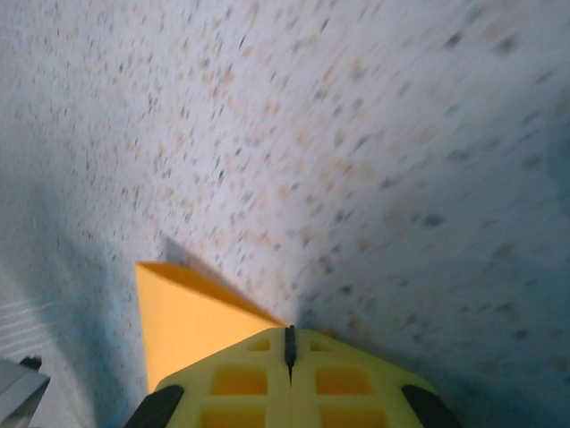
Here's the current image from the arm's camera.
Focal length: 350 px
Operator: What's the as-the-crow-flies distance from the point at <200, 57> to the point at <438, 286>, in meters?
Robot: Around 0.093 m, point to point.
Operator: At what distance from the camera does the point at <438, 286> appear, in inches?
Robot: It's about 2.7 in away.
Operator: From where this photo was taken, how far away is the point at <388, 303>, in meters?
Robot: Maybe 0.076 m.
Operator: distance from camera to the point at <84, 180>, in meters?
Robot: The point at <84, 180> sits about 0.189 m away.
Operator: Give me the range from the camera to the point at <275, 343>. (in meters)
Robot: It's 0.080 m away.
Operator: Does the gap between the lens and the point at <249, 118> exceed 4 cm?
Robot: yes
